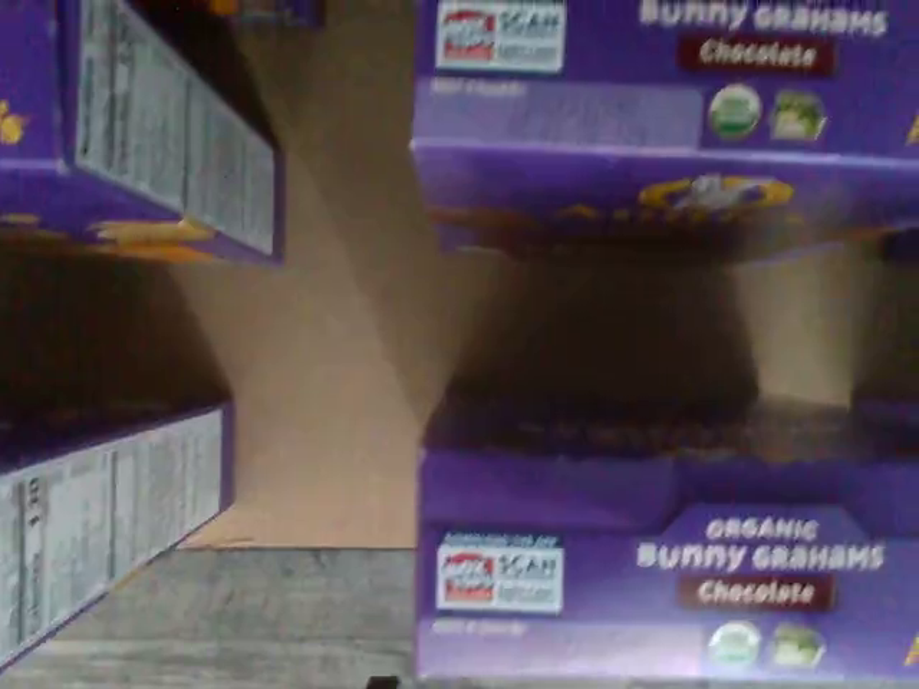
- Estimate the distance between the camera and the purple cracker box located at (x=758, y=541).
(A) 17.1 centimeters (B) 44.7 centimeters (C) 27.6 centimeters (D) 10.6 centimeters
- A
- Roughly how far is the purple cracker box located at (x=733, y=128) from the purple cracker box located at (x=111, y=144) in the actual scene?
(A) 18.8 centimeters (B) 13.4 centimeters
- B
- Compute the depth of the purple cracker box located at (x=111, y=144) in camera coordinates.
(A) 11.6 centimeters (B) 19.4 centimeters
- B
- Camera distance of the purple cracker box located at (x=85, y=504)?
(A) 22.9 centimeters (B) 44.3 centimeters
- A
